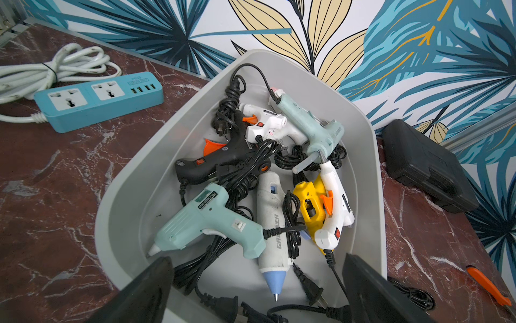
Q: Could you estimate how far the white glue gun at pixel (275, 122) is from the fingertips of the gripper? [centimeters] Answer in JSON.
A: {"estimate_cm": 27.5}
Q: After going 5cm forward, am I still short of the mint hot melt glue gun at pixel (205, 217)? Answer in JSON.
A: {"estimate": true}
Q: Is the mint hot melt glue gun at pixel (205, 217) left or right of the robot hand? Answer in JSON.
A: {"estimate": "left"}
